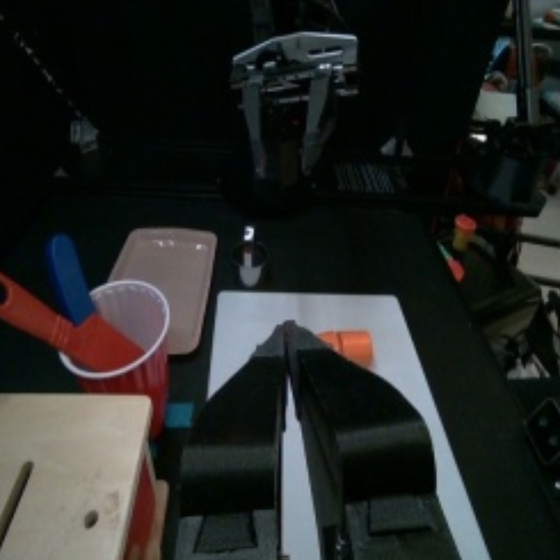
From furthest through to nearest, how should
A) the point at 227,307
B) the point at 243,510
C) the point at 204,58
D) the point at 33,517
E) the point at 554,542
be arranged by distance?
1. the point at 204,58
2. the point at 227,307
3. the point at 554,542
4. the point at 33,517
5. the point at 243,510

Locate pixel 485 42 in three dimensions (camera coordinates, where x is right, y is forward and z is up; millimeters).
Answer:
(359, 622, 312)

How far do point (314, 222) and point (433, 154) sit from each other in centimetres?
29.3

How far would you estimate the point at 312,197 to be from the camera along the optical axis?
651mm

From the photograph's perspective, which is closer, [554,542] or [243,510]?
[243,510]

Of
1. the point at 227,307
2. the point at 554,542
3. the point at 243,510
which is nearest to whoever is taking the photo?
the point at 243,510

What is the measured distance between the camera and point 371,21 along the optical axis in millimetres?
629

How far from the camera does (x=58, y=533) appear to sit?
207mm

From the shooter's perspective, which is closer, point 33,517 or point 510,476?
point 33,517

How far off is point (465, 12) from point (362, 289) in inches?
15.95

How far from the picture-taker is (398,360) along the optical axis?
441 millimetres

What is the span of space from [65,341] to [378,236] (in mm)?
473

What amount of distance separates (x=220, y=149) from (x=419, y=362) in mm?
496

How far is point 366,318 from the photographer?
0.484m

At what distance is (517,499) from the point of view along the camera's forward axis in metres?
0.344

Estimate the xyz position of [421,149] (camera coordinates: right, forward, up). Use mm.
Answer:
(284, 718, 196)

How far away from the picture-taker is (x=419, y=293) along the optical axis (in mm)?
521

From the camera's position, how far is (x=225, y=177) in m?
0.666

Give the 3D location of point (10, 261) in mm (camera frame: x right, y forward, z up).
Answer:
(-393, 518, 20)

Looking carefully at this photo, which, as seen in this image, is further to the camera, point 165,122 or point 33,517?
point 165,122

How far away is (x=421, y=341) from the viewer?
46.3 centimetres

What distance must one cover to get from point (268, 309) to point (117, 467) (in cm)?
27.2

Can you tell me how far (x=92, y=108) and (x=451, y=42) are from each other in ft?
2.212
